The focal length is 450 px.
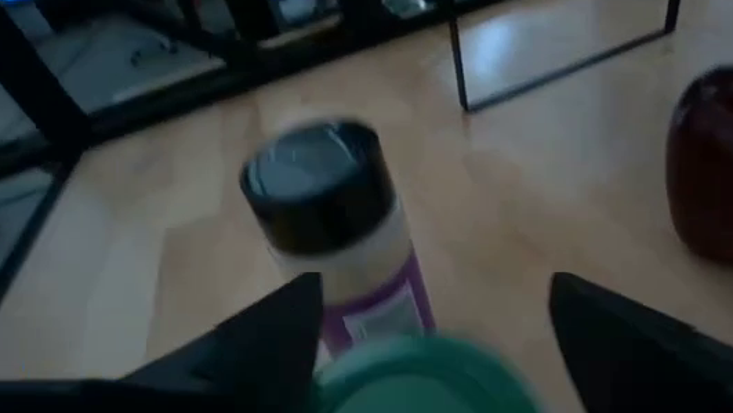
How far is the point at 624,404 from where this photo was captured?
0.240ft

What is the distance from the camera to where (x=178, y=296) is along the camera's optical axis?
28.8cm

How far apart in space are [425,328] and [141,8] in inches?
17.63

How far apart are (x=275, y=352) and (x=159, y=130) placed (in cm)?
50.4

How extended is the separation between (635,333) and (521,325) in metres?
0.134

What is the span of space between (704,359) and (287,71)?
520 millimetres

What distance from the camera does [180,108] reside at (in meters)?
0.524

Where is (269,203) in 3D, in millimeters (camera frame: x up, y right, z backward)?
(1, -27, -126)

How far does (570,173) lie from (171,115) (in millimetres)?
441

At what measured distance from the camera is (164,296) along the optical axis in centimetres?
29.3

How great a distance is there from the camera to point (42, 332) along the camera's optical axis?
0.302 meters

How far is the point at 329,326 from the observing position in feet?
0.496

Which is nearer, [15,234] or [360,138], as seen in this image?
[360,138]

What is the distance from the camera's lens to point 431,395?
0.249ft

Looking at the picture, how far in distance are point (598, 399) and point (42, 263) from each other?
1.371ft

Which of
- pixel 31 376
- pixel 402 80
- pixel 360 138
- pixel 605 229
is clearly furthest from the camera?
pixel 402 80

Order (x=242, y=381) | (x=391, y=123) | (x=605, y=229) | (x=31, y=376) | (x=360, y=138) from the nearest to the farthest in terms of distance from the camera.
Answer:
(x=242, y=381), (x=360, y=138), (x=605, y=229), (x=31, y=376), (x=391, y=123)

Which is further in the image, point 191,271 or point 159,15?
point 159,15

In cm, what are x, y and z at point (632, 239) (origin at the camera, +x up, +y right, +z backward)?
(-1.7, 13.3, -21.5)

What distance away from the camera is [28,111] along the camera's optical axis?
49.4cm

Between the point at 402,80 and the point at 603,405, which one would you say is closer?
the point at 603,405

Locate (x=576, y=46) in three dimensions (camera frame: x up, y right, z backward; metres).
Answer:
(0.145, 0.190, -0.394)

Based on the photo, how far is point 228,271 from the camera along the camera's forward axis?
11.51 inches
